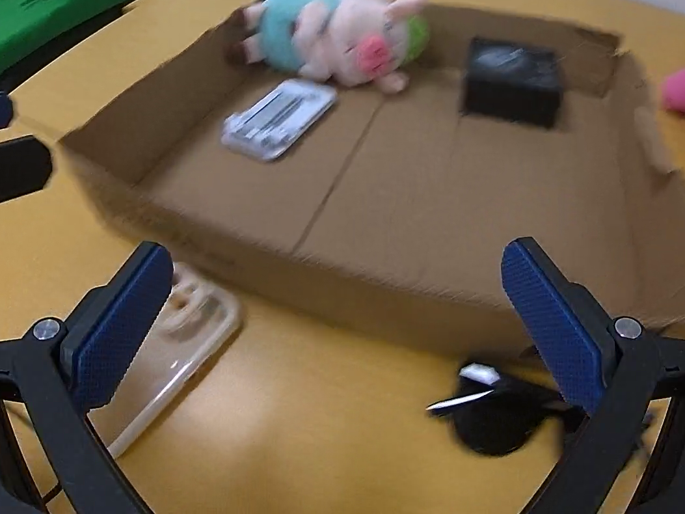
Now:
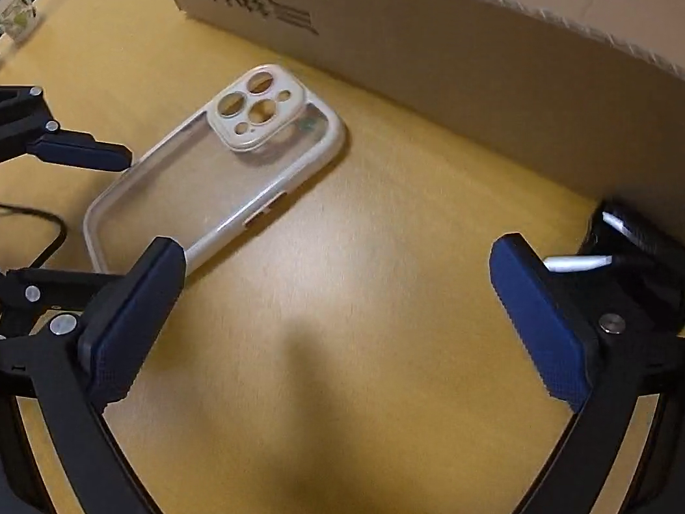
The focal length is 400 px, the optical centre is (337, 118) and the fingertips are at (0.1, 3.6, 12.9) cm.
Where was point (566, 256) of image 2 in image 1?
[441, 401]
